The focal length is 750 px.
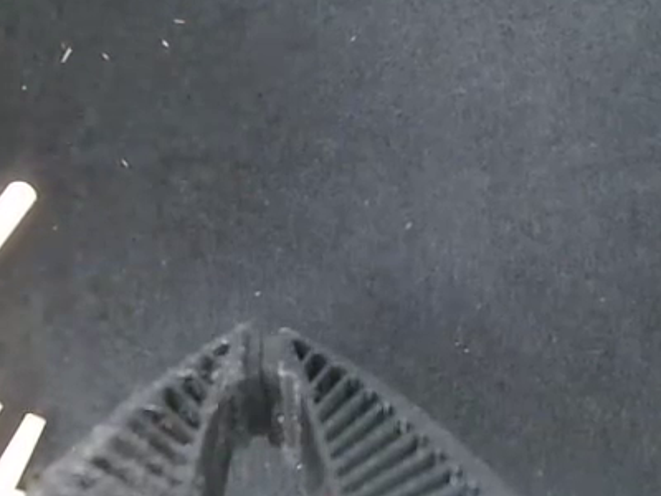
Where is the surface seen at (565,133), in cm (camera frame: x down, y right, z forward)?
(-2.5, 5.2, 16.5)

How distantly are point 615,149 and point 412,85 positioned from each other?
1.83 inches

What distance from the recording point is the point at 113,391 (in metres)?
0.15

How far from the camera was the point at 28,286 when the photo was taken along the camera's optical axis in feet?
0.51

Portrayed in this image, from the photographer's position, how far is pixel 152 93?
0.546 feet

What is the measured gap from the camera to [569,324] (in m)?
0.16

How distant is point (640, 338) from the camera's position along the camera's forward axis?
6.14 inches

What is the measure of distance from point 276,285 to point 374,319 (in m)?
0.02

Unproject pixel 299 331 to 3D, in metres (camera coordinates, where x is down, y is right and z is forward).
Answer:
(0.017, -0.006, 0.155)

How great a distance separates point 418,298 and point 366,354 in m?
0.02

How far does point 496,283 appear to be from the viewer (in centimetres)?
15.8

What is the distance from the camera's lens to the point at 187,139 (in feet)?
0.54

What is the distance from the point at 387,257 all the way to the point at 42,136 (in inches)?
3.13

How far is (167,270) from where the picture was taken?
0.518 ft

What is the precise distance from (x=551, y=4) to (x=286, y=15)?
6.0cm

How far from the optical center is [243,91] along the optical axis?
167 millimetres

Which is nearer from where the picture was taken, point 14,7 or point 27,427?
point 27,427

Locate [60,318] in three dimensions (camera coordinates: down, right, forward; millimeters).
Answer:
(15, -56, 155)
